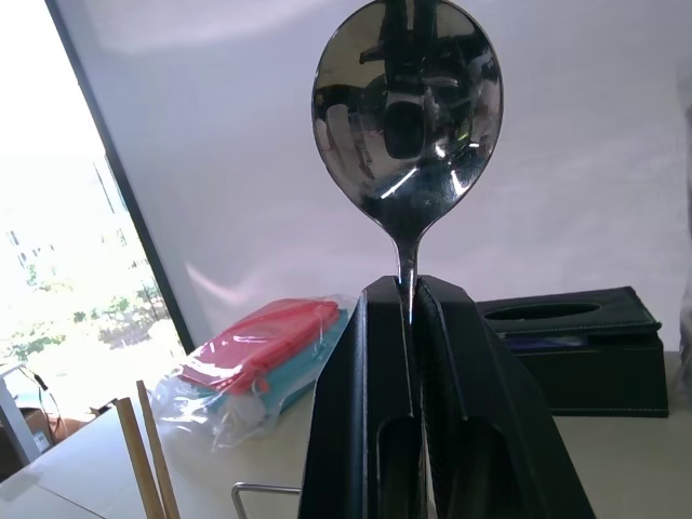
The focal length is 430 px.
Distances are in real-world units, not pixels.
how far between pixel (424,79) and pixel (496,347) -> About 64 millimetres
How far away from the viewer does pixel (447,164) sit? -> About 104 millimetres
the depth at pixel (407,149)? -> About 104 millimetres
is pixel (306,328) further away than 1300 millimetres from cam -> No
How far away does pixel (424,79) sit from the point where this was shot? -> About 99 millimetres
